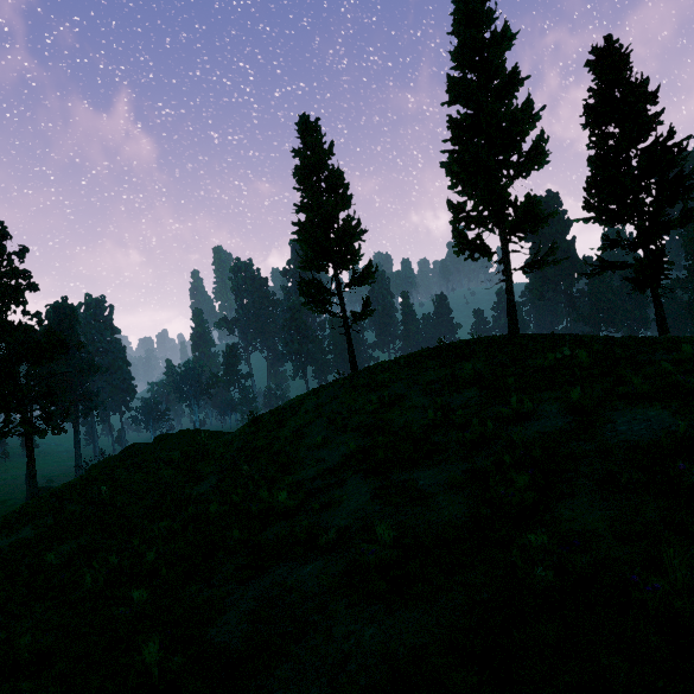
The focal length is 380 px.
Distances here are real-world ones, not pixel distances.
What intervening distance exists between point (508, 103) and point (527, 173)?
4.07 m

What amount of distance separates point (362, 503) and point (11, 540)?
1320 cm

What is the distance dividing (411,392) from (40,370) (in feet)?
262

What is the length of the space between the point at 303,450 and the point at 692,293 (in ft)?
324

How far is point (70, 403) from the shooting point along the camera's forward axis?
219ft

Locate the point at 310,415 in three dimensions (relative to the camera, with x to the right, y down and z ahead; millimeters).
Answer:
(-1727, 3258, 17597)

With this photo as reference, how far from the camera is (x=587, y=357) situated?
11.7 m

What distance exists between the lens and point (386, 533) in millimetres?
4405

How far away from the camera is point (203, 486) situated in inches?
624

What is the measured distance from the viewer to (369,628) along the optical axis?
3.33 metres

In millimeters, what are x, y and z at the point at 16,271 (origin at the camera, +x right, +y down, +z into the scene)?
(-31225, -7051, 35591)

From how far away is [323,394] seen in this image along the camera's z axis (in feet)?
63.0

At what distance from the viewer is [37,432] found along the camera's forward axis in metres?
32.2

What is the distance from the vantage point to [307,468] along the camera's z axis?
11.9 meters

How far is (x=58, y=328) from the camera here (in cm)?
7314

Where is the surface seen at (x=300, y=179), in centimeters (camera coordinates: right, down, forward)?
(-283, -1009, 2327)

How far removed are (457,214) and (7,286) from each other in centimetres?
3999

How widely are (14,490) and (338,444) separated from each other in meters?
87.5
